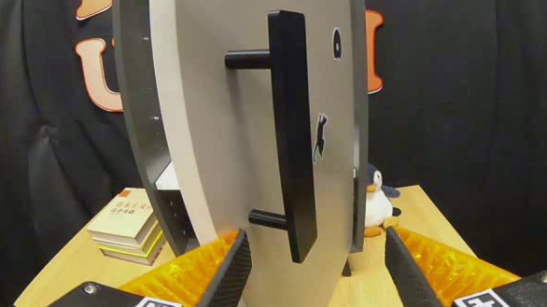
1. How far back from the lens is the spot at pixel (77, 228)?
Approx. 98.8 centimeters
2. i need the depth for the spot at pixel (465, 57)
Approx. 76.8 centimeters
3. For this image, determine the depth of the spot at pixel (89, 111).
Approx. 89.4 centimeters
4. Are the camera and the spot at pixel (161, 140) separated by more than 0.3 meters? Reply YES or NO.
YES
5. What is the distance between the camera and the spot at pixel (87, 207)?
Approx. 103.1 centimeters
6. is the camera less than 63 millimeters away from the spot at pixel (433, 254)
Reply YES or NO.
NO
